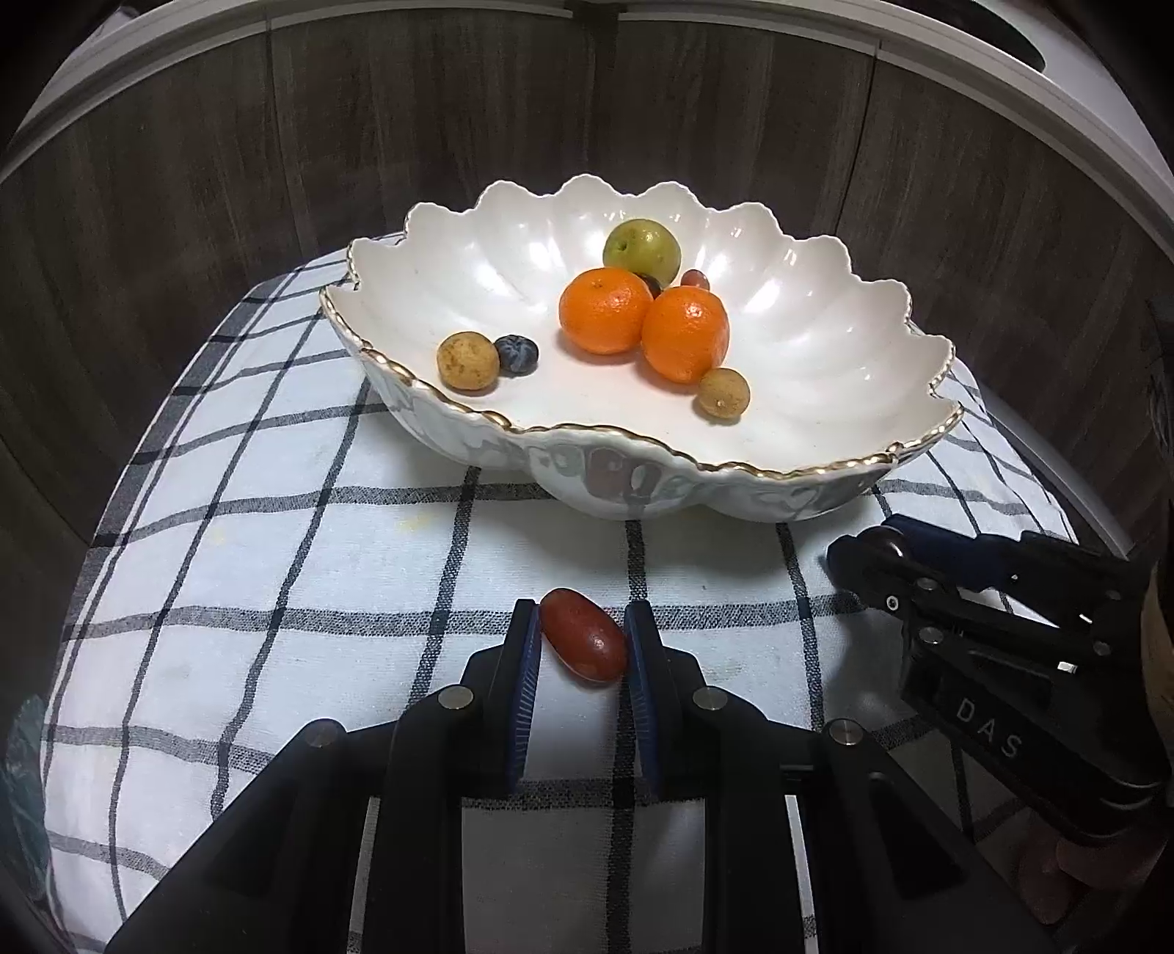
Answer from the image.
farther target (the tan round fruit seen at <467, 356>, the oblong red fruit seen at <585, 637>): tan round fruit
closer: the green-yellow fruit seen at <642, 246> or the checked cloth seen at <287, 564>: checked cloth
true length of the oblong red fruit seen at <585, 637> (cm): 3.0
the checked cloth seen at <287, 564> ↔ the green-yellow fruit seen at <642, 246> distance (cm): 24.1
